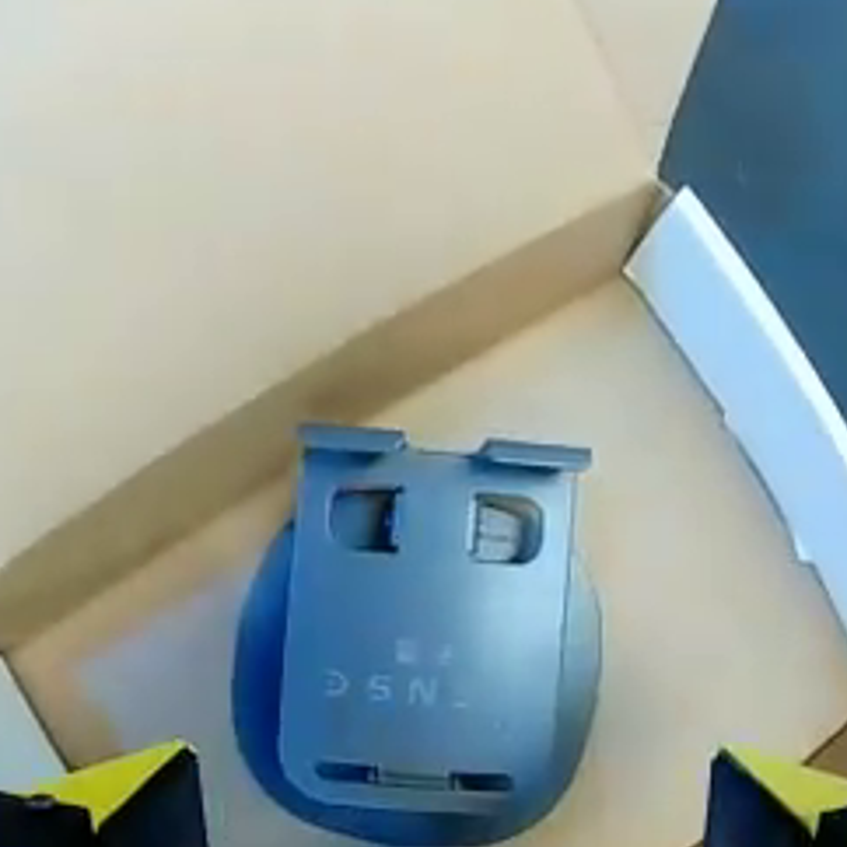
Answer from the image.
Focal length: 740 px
How far away does the grey-blue metal phone stand sit from the point where this was shot? Measure in inches. Tell me briefly.
I'd estimate 5.6in.
Judging by the image, how wide do you think the grey-blue metal phone stand is? Measure in inches. Tell me briefly.
Roughly 3.3in.
